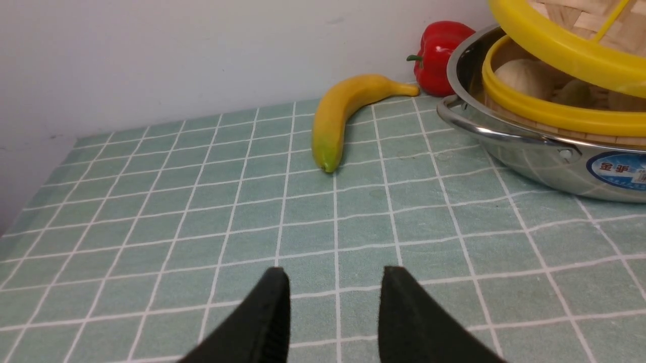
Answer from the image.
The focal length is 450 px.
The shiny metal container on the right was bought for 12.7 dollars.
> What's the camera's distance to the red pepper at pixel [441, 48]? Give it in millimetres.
475
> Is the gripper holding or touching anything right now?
No, the gripper's fingers are open and not holding or touching anything.
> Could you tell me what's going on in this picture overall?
A surface covered in pale grey-green square tiles holds a banana and a red pepper near its back edge, with a plain light wall behind. On the right is a shiny metal container with a blue label and some yellow-rimmed items in it. Two dark gripper fingers reach in from the bottom of the view.
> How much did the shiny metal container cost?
It cost 12.7 dollars.
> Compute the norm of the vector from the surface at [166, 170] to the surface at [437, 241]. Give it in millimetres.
288
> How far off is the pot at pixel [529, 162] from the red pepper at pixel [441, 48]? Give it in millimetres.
186
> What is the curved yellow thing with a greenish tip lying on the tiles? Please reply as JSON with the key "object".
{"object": "banana"}
